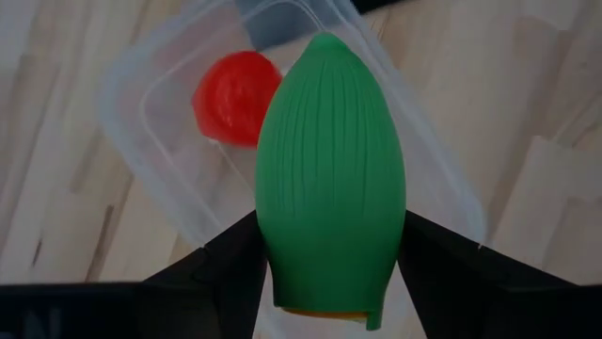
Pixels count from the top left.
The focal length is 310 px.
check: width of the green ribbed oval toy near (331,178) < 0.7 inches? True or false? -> False
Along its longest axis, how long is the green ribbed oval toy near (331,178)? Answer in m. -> 0.085 metres
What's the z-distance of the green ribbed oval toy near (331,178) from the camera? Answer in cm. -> 7.8 centimetres
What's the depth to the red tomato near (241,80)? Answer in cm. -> 15.7 centimetres
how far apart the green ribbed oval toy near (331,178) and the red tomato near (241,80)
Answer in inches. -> 4.0 inches
